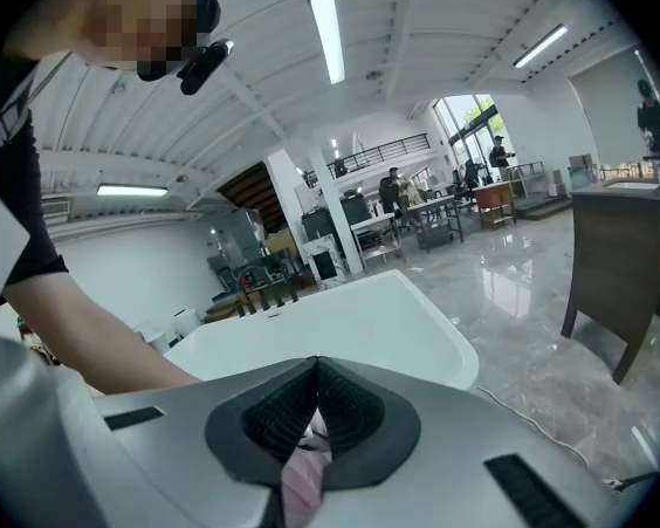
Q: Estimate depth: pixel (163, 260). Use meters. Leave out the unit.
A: 3.001
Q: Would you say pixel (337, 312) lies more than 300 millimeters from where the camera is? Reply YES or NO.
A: YES.
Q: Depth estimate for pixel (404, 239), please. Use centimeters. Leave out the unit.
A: 336.5
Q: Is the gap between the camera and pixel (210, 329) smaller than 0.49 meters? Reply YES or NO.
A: NO.
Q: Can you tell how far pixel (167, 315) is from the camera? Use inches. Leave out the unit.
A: 108.5
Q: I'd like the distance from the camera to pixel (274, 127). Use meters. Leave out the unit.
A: 2.412
